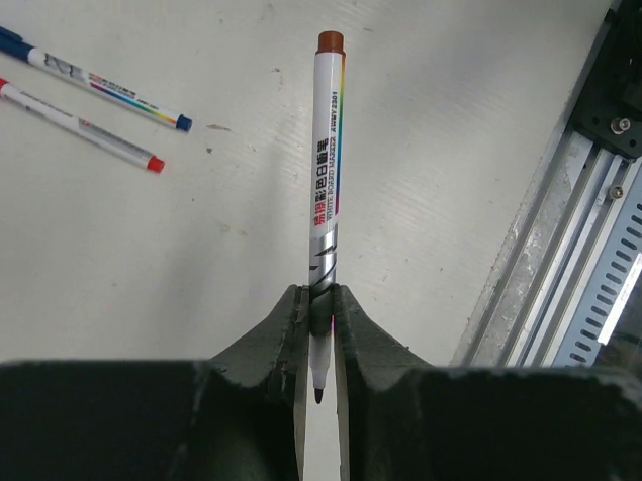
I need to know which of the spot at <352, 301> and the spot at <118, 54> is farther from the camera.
the spot at <118, 54>

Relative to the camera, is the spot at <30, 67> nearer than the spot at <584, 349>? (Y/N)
Y

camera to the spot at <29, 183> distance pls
about 25.1 cm

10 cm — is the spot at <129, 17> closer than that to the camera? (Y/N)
N

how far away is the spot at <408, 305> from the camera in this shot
about 30.2 cm

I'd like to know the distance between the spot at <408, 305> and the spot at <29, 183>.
about 27.2 cm

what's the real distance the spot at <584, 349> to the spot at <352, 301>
about 31.3 cm

